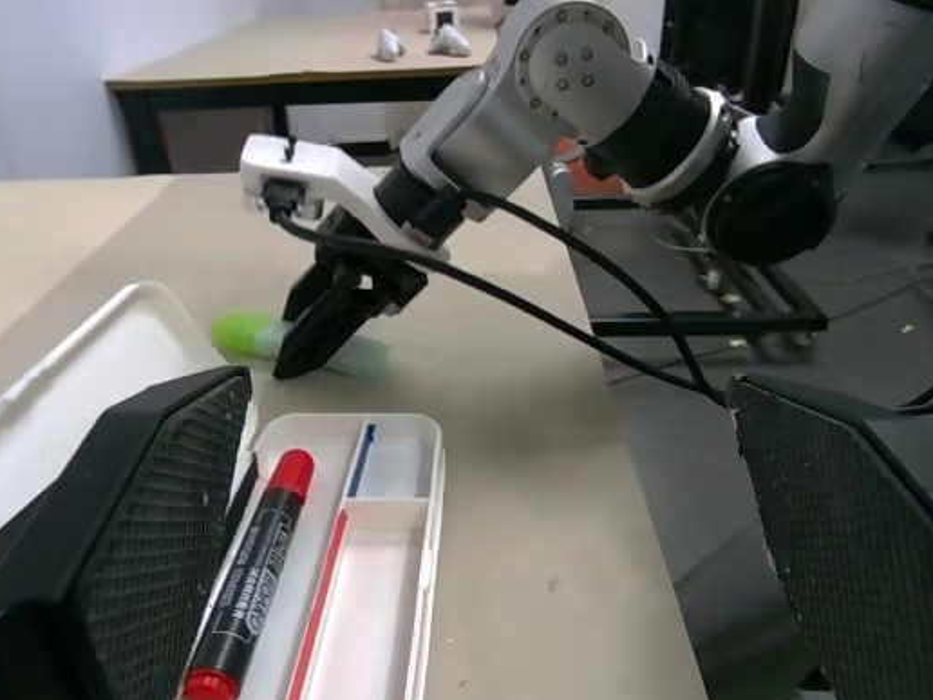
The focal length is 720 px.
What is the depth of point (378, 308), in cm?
38.8
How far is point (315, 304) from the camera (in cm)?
39.5
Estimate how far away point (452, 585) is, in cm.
26.6
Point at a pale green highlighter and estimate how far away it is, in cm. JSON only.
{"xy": [245, 333], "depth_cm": 42.8}
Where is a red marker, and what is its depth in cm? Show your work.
Location: (235, 623)
Edge pixels: (231, 574), (275, 590)
Span in the image = sqrt((275 - 231)**2 + (590 - 574)**2) = 47 px
Actual span ~ 1.7 cm
Depth = focal length * actual span / span in the image = 720 * 1.7 / 47 = 26.0 cm
